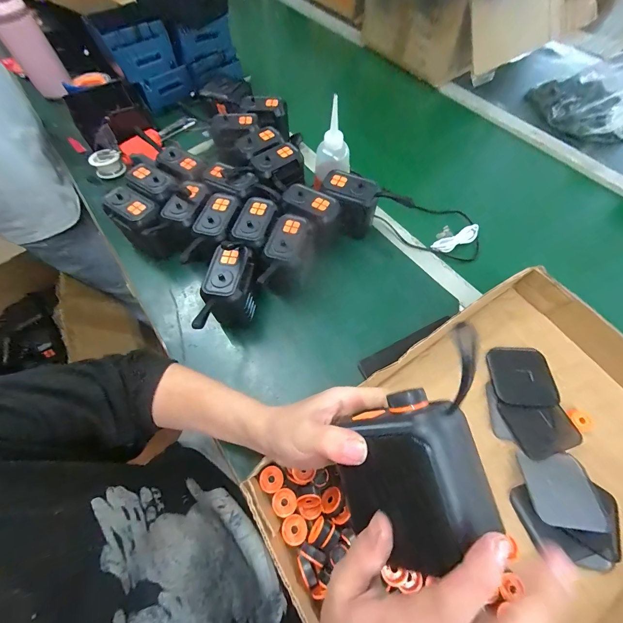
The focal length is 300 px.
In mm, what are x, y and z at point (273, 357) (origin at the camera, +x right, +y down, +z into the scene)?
(-55, 67, 431)

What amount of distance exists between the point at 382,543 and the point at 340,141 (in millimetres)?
506

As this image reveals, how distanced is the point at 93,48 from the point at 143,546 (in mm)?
896

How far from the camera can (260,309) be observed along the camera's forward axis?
425mm

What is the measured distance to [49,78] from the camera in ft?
2.20

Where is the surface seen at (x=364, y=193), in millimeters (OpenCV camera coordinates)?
(80, -179, 447)

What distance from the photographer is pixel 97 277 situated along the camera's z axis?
2.334 ft

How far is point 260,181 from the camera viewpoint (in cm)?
45.7

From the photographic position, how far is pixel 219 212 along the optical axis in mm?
425

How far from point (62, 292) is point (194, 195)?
0.48 m

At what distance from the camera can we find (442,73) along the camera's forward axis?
0.76 meters

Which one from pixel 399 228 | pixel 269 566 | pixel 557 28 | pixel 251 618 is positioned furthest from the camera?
pixel 557 28

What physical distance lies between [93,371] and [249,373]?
0.597 feet

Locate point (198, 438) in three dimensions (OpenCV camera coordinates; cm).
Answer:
(-19.9, 22.2, 51.8)

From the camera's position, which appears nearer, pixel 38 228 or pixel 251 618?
pixel 251 618

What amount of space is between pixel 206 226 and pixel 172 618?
40.9cm

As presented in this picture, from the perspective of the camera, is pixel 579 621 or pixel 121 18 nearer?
pixel 579 621

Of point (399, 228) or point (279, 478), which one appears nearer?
point (279, 478)

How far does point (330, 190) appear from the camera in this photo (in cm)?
45.3

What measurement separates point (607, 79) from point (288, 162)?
735 millimetres

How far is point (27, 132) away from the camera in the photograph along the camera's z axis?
55.0cm

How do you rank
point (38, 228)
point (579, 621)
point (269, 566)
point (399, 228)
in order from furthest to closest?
point (38, 228) → point (399, 228) → point (269, 566) → point (579, 621)

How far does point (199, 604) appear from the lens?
0.28m
